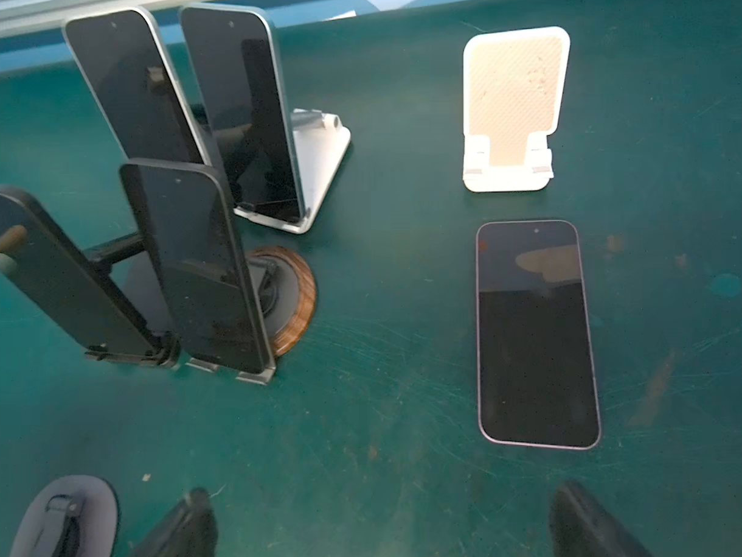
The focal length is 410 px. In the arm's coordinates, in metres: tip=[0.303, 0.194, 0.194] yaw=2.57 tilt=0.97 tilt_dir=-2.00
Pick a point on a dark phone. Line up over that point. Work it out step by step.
Dark phone: at (178, 195)
Spot straight below the gripper: (431, 508)
Gap right in the image ≈ -0.119 m
Gap up in the image ≈ 0.146 m
Image right, in the arm's axes = (cos(yaw), sin(yaw)) = (cos(2.57), sin(2.57)) = (-0.841, 0.541)
Image up, in the arm's axes = (-sin(yaw), cos(yaw)) = (-0.541, -0.841)
Move = gap right * image right + gap up * image up = -0.119 * (-0.841, 0.541) + 0.146 * (-0.541, -0.841) = (0.021, -0.187) m
New position = tip + move = (0.303, 0.194) + (0.021, -0.187) = (0.324, 0.007) m
Distance to move = sqrt(0.021^2 + (-0.187)^2) = 0.188 m
Lined up before moving (within 0.02 m)? 0.188 >= 0.02, so no
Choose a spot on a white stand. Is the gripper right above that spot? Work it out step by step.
White stand: at (320, 131)
Spot straight below the gripper: (431, 508)
Gap right in the image ≈ -0.077 m
Gap up in the image ≈ 0.288 m
Image right, in the arm's axes = (cos(yaw), sin(yaw)) = (cos(2.57), sin(2.57)) = (-0.841, 0.541)
Image up, in the arm's axes = (-sin(yaw), cos(yaw)) = (-0.541, -0.841)
Move = gap right * image right + gap up * image up = -0.077 * (-0.841, 0.541) + 0.288 * (-0.541, -0.841) = (-0.091, -0.284) m
New position = tip + move = (0.303, 0.194) + (-0.091, -0.284) = (0.212, -0.090) m
Distance to move = sqrt((-0.091)^2 + (-0.284)^2) = 0.298 m
Lined up (within 0.02 m)? 0.298 >= 0.02, so no
